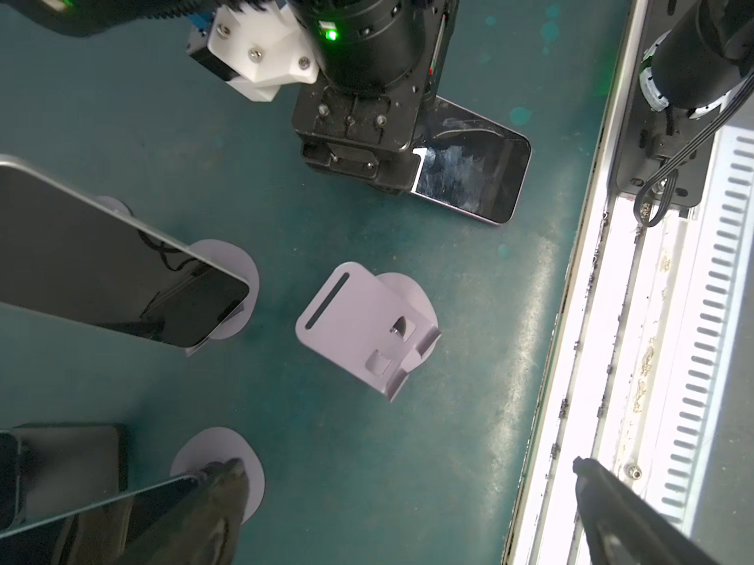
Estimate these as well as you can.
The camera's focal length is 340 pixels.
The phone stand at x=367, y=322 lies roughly 12.8 cm from the fingertips.
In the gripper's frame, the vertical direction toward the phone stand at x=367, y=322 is down.
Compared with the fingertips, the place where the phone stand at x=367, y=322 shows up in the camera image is higher.
